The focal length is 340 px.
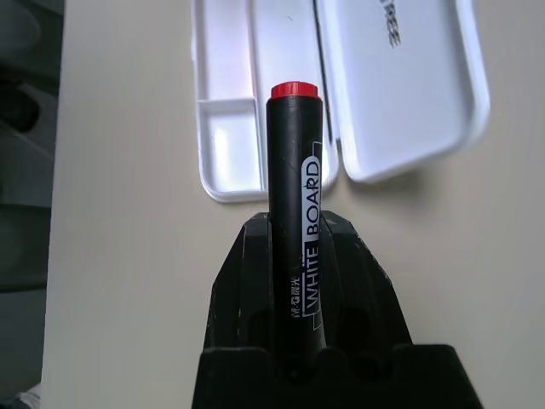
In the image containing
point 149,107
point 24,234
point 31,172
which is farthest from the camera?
point 31,172

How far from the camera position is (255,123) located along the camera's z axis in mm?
215

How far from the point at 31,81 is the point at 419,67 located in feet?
1.346

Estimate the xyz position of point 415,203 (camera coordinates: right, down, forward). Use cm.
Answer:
(9.4, -0.1, 21.3)

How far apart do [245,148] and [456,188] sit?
136 mm

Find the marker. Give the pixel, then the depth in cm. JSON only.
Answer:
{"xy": [294, 248], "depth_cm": 10.9}

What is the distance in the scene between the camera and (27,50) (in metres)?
0.356

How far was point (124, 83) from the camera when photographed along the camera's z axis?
8.73 inches

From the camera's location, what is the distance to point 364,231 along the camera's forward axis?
0.207 meters

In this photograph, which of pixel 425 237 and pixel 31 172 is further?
pixel 31 172

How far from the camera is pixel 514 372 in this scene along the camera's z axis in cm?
19.3

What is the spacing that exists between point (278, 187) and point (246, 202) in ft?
0.334

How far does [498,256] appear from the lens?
205mm

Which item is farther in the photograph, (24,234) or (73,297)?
(24,234)

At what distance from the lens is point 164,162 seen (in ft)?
0.698

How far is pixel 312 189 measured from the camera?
10.8 centimetres

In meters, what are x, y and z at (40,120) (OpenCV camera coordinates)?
(-0.641, -0.236, 0.946)

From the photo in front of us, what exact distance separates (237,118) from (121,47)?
0.312 ft
